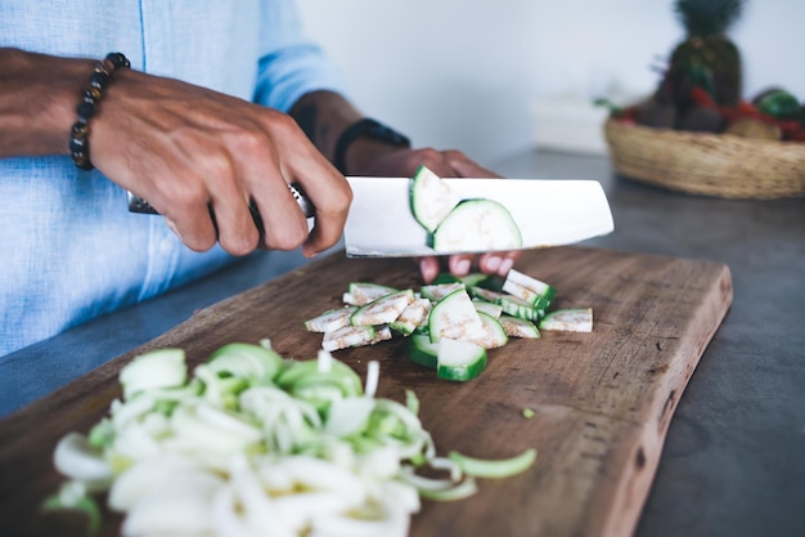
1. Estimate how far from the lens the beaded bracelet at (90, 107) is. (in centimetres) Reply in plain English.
Approximately 61.5cm.
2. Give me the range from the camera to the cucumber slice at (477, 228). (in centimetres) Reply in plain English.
It's roughly 77.3cm from the lens.
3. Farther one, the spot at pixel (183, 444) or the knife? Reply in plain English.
It would be the knife.
